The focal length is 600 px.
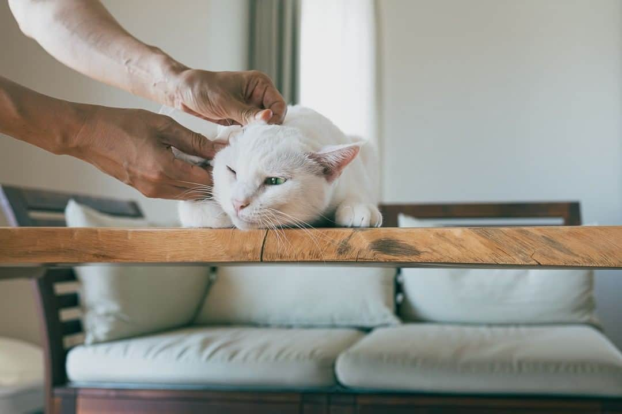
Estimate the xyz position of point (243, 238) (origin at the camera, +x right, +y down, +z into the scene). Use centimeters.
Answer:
(-8, 4, 69)

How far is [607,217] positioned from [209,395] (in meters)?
2.38

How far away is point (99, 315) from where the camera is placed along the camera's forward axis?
180cm

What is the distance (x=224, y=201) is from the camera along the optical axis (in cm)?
86

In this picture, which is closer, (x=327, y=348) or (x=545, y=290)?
(x=327, y=348)

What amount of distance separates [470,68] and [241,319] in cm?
199

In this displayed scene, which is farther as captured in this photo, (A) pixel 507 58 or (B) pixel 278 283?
(A) pixel 507 58

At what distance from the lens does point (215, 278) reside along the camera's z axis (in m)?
2.25

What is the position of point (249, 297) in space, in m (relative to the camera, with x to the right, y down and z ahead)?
(-0.22, 0.32, 2.14)

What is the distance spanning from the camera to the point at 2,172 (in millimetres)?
2816

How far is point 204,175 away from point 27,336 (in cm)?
240

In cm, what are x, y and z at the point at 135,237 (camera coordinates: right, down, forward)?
(-21, 4, 71)

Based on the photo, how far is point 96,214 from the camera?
6.32ft

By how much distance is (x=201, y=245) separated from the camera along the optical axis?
27.5 inches

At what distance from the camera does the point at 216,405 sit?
1.62 m

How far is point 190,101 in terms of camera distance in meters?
0.88

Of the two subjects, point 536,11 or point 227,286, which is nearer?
point 227,286

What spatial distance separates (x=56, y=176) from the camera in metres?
2.96

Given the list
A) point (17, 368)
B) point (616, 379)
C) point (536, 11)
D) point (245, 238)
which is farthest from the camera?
point (536, 11)

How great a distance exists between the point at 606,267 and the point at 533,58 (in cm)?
290

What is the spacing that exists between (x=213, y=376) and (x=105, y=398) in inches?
12.6

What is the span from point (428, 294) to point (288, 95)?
163 cm

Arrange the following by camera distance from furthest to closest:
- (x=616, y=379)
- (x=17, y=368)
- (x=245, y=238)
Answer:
(x=17, y=368) > (x=616, y=379) > (x=245, y=238)
